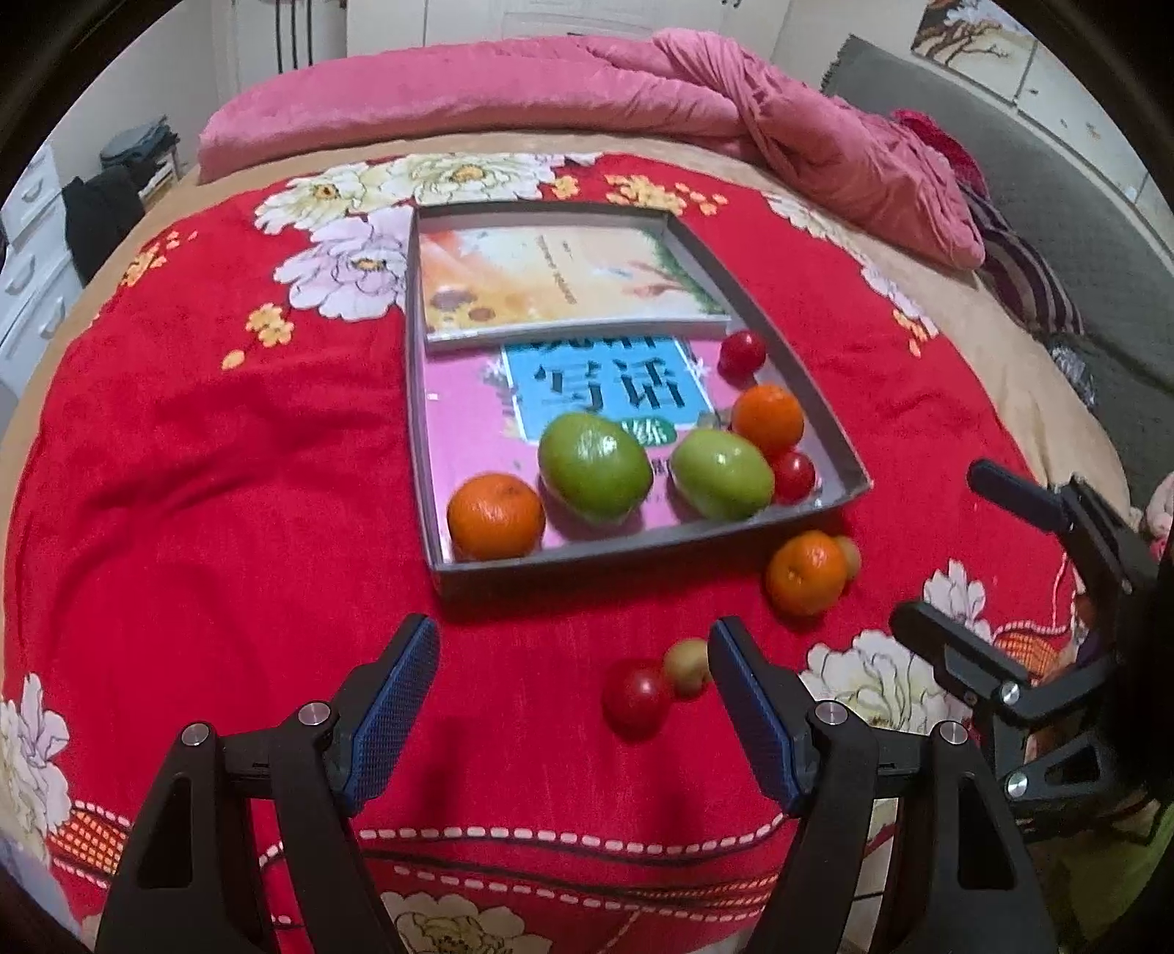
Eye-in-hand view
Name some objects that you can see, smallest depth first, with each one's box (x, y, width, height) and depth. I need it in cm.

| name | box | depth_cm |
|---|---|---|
| red tomato | [602, 659, 72, 83] | 15.9 |
| orange tangerine | [447, 473, 99, 88] | 16.6 |
| green fruit | [538, 412, 115, 111] | 18.1 |
| orange tangerine | [765, 531, 84, 85] | 18.7 |
| green fruit | [669, 429, 105, 91] | 19.2 |
| red tomato | [772, 450, 45, 54] | 21.0 |
| orange tangerine | [731, 384, 74, 78] | 21.8 |
| gray shallow box | [405, 201, 466, 394] | 22.6 |
| red tomato | [718, 330, 49, 50] | 25.8 |

